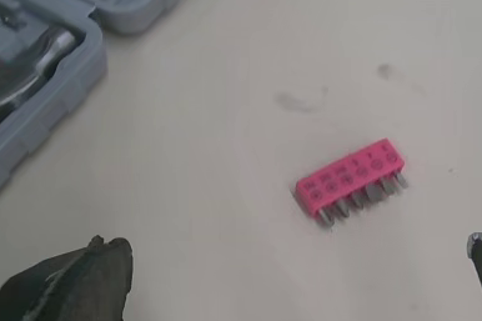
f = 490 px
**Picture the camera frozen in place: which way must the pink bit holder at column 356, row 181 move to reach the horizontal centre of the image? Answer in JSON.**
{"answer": "left"}

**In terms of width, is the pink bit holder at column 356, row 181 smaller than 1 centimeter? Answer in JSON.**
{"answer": false}

